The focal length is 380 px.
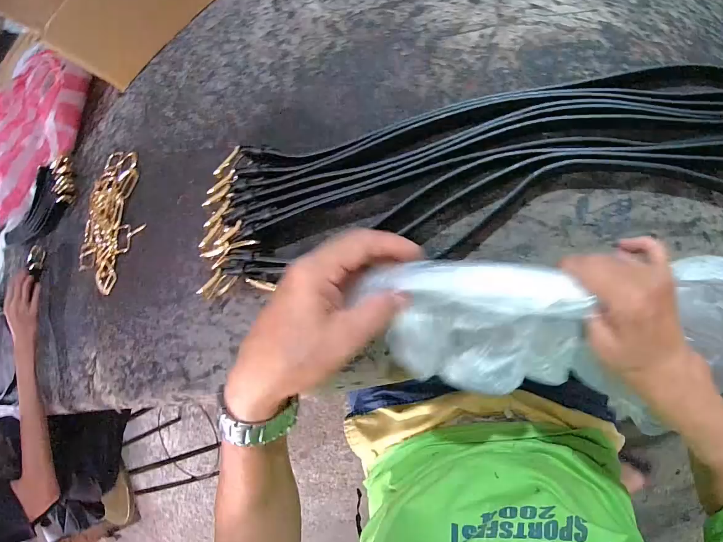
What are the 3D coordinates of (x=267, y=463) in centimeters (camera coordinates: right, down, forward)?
(-7.5, 13.5, 24.6)

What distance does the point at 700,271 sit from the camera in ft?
0.770

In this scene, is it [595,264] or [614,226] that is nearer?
[595,264]

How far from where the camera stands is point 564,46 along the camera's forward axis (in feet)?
1.063

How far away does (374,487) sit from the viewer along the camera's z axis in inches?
17.04

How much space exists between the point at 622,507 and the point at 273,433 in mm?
353

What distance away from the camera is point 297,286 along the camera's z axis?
0.754 feet

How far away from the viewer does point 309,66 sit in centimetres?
41.3

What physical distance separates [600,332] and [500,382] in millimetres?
90

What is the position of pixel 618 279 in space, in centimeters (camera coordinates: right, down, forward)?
(17.3, 0.2, 21.6)

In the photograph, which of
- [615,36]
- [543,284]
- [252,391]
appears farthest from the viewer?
[615,36]

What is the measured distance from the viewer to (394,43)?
38.3 cm

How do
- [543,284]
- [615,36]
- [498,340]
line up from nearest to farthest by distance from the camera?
[543,284], [498,340], [615,36]

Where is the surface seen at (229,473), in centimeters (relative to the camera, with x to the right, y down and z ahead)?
(-10.9, 14.7, 24.9)

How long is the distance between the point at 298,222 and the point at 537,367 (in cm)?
25.4

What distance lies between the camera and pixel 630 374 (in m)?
0.214

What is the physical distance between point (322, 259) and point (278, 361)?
2.68 inches

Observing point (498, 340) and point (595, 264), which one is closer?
point (595, 264)

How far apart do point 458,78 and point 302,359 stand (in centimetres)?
31.6

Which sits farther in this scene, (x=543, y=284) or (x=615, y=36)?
(x=615, y=36)

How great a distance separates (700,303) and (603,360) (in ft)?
0.459

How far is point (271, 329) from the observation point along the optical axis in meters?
0.227

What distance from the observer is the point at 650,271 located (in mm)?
217
